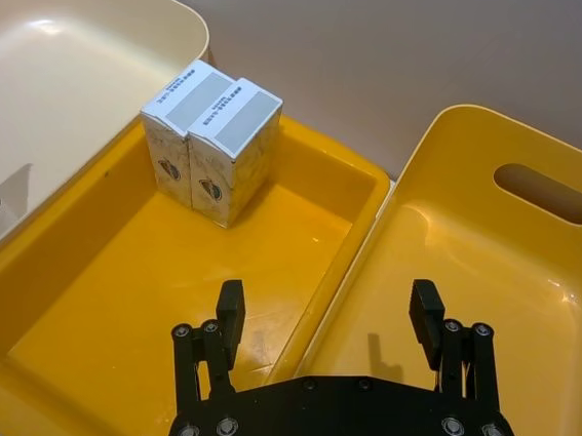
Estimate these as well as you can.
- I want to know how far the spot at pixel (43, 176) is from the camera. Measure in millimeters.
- roughly 342 mm
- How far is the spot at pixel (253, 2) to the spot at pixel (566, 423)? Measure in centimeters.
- roughly 39.2 cm
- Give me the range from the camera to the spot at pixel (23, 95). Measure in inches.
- roughly 15.0 in
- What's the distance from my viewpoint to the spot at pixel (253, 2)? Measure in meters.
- roughly 0.310 m
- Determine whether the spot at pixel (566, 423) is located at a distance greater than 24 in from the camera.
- no
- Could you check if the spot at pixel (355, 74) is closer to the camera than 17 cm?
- no
